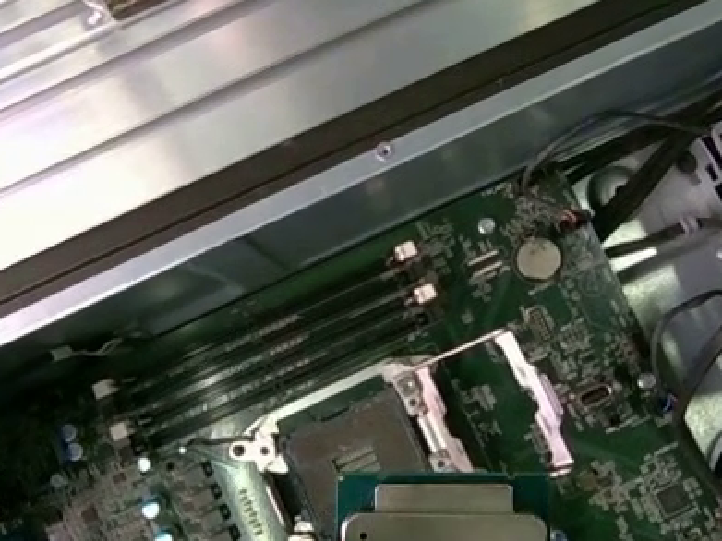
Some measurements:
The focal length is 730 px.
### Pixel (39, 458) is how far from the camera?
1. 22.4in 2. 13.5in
2

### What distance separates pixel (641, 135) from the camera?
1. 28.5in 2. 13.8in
2

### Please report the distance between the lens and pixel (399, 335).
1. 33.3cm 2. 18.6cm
1

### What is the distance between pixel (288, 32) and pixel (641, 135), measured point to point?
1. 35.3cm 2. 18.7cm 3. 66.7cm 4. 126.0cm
2

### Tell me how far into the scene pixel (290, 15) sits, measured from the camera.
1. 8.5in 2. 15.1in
2

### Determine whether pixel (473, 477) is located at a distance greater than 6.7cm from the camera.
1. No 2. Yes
2

